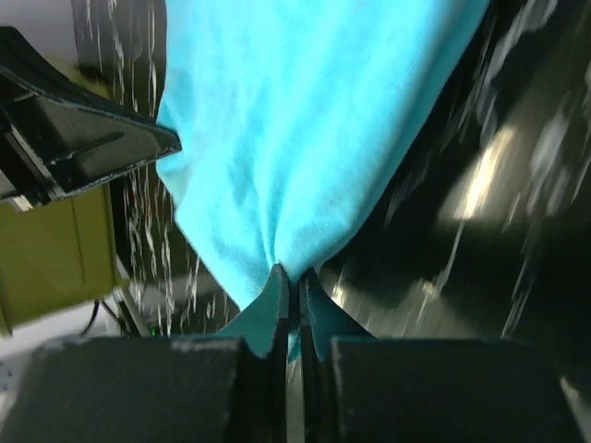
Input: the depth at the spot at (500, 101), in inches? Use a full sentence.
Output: Relative to the camera, the spot at (500, 101) sits at a depth of 4.1 inches.
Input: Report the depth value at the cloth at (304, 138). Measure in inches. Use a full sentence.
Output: The cloth at (304, 138) has a depth from the camera of 5.7 inches.
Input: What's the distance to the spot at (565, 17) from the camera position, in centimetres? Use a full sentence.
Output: Relative to the camera, the spot at (565, 17) sits at a depth of 8.9 centimetres.
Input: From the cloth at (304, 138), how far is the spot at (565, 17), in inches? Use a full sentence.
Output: The segment joining the cloth at (304, 138) and the spot at (565, 17) has a length of 3.4 inches.
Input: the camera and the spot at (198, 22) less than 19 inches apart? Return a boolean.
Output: True
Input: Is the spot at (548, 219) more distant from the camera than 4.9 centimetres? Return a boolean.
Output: True
